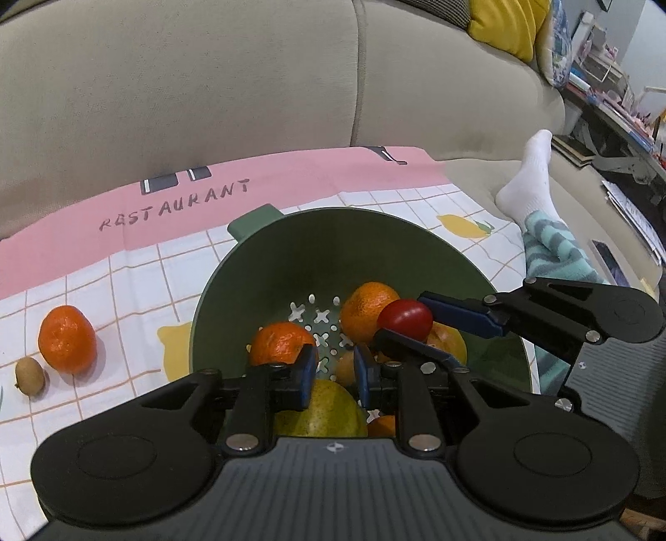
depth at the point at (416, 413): 72 millimetres
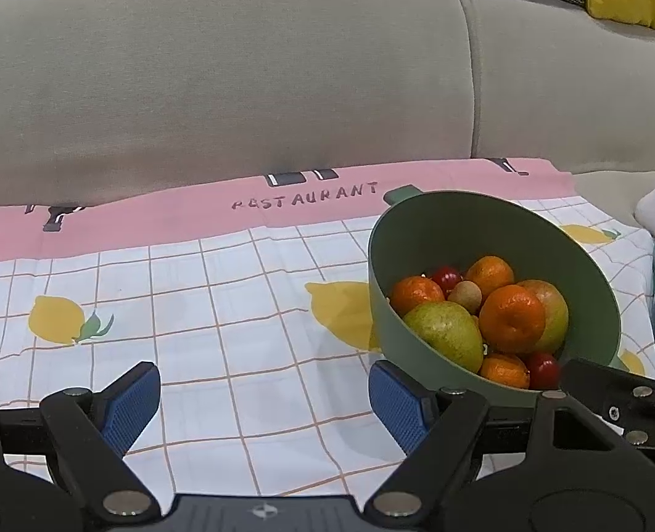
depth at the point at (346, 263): 418 millimetres
